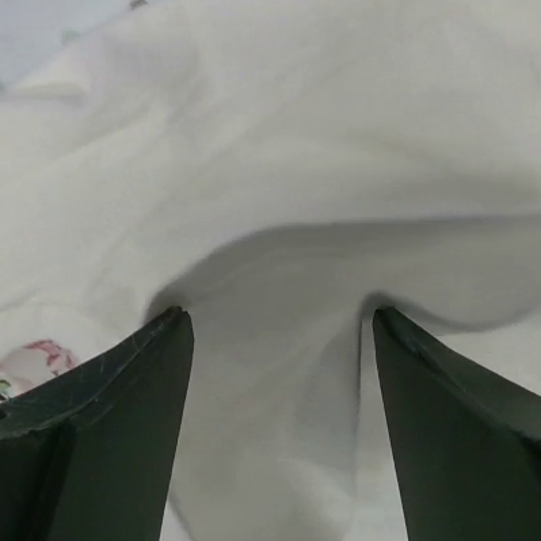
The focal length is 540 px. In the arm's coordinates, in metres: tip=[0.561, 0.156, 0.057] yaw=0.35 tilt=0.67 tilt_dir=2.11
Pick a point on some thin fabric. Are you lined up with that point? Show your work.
Thin fabric: pixel (439, 118)
Where the gripper would land if it went straight down: (297, 282)
Error right in the picture ≈ 0.043 m
Error up in the picture ≈ 0.054 m
Picture right, in the arm's axes = (cos(yaw), sin(yaw)) = (cos(0.35), sin(0.35)) = (0.939, 0.343)
Picture up, in the arm's axes = (-sin(yaw), cos(yaw)) = (-0.343, 0.939)
Move = error right × picture right + error up × picture up = 0.043 × (0.939, 0.343) + 0.054 × (-0.343, 0.939) = (0.022, 0.065) m
Target = tip + move = (0.561, 0.156) + (0.022, 0.065) = (0.583, 0.221) m
Distance to move = √(0.022² + 0.065²) = 0.069 m
Lined up (within 0.02 m)? 0.069 ≥ 0.02, so no
